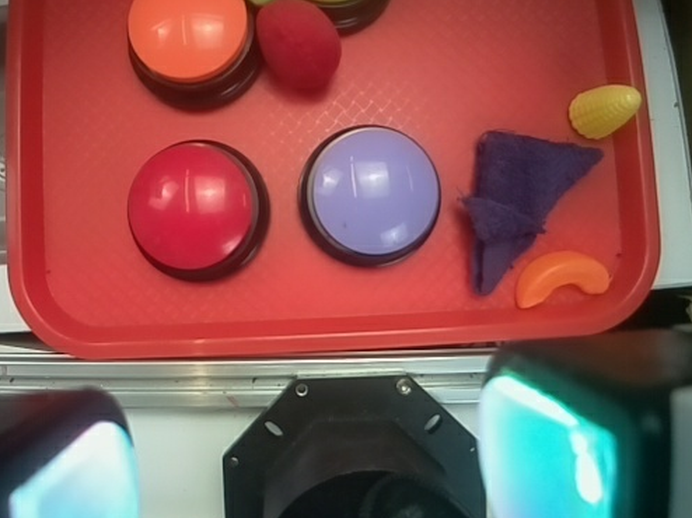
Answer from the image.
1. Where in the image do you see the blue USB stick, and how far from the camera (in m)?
Blue USB stick not found
2. Depth to the surface at (320, 293), please. In m, please.
Roughly 0.290 m
3. Find a purple button. Give the pixel, then the depth in m.
(373, 189), 0.267 m
4. please estimate depth for the surface at (328, 48)
In m, please.
Roughly 0.259 m
5. At which pixel can you see the rag, and how far away, in m?
(516, 196), 0.288 m
